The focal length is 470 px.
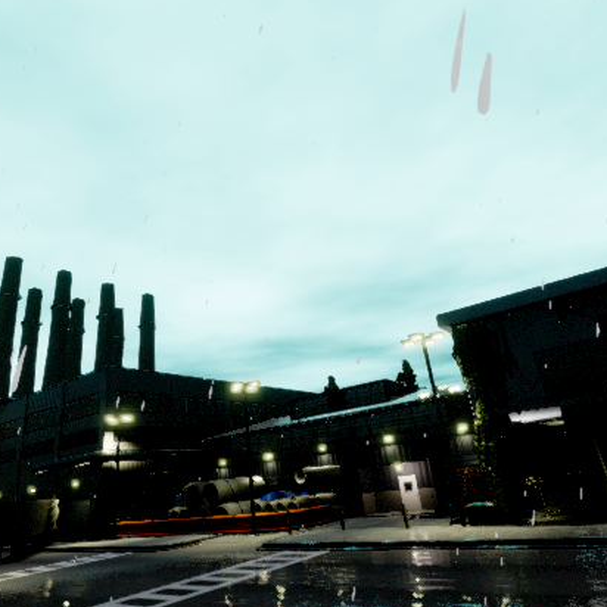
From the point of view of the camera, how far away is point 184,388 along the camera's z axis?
2100 inches

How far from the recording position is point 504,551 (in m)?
18.7

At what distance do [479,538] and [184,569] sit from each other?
13.1 metres

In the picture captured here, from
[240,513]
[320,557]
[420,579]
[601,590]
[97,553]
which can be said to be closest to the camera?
[601,590]

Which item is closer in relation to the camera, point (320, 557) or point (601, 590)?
point (601, 590)

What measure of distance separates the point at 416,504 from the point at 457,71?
133ft

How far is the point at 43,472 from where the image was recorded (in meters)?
46.8

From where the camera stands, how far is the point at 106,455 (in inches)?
1659

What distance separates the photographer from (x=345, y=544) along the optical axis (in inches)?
922

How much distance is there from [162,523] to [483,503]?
2507cm

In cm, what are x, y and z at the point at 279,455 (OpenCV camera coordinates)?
(-232, 1373, 4359)

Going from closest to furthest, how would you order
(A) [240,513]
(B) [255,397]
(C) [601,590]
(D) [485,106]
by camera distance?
1. (D) [485,106]
2. (C) [601,590]
3. (A) [240,513]
4. (B) [255,397]

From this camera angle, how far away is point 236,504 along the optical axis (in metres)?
37.6

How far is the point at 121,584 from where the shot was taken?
20.1 meters

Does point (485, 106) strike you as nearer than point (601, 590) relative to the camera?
Yes

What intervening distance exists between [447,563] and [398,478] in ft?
72.0

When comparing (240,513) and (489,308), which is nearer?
(489,308)

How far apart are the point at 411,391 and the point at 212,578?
99.0 ft

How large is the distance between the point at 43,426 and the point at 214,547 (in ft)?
103

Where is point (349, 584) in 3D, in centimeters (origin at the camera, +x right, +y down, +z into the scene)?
(145, 902, 1590)

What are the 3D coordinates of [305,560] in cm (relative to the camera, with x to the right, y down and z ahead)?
(3, 1113, 2127)

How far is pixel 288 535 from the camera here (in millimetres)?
28751

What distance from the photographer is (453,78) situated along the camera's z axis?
1.33 m
